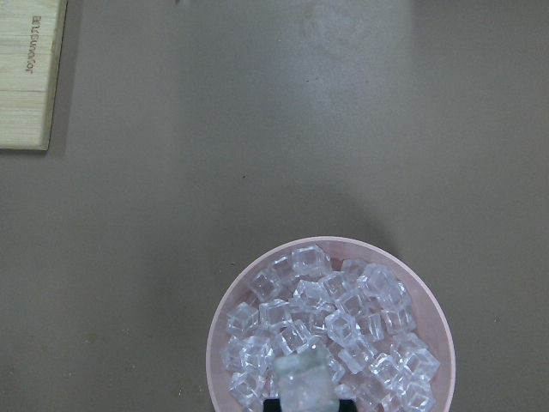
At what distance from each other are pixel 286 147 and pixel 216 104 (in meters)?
0.10

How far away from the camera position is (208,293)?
16.83 inches

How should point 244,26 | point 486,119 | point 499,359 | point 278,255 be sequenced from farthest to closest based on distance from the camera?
1. point 244,26
2. point 486,119
3. point 499,359
4. point 278,255

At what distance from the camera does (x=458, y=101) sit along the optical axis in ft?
1.42

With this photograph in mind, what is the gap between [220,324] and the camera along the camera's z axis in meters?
0.34

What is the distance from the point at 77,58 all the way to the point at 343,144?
1.077 feet

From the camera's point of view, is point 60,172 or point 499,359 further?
point 60,172

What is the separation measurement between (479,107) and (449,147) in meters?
0.06

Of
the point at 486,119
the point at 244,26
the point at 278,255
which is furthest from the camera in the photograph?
the point at 244,26

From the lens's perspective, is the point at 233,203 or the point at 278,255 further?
the point at 233,203

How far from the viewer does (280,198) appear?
0.43 meters

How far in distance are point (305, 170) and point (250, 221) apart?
0.08m

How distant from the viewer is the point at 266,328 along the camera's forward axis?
14.14 inches

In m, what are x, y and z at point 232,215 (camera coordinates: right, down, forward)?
(-0.047, 0.011, 0.436)

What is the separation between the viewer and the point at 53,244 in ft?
1.46

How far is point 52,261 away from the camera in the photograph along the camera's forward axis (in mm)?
442

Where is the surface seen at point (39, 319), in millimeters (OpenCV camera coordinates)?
(-260, 127, 436)

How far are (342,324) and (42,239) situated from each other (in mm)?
341

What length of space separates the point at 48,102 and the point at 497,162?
1.647ft

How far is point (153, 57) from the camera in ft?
1.52

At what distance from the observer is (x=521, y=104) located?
16.91 inches

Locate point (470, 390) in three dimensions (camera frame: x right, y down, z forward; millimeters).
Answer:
(197, 188, 399)

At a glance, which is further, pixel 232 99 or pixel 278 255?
pixel 232 99
